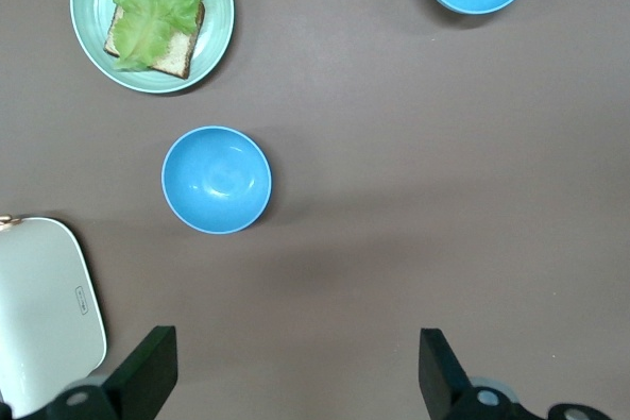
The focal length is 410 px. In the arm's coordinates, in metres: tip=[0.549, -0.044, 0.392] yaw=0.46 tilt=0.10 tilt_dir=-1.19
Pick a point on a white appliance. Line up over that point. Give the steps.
White appliance: pixel (36, 325)
Going straight down, the gripper lands at: (320, 172)
Offset right in the picture ≈ -0.321 m
Offset up in the picture ≈ -0.148 m
Picture right, in the arm's axes = (cos(yaw), sin(yaw)) = (cos(0.46), sin(0.46)) = (0.896, 0.444)
Picture up, in the arm's axes = (-sin(yaw), cos(yaw)) = (-0.444, 0.896)
Move = offset right * picture right + offset up * picture up = -0.321 * (0.896, 0.444) + (-0.148) * (-0.444, 0.896) = (-0.222, -0.275) m
New position = tip + move = (0.549, -0.044) + (-0.222, -0.275) = (0.327, -0.319) m
Length of the move = sqrt((-0.222)^2 + (-0.275)^2) = 0.353 m
Already lined up (within 0.02 m)? 0.353 >= 0.02, so no
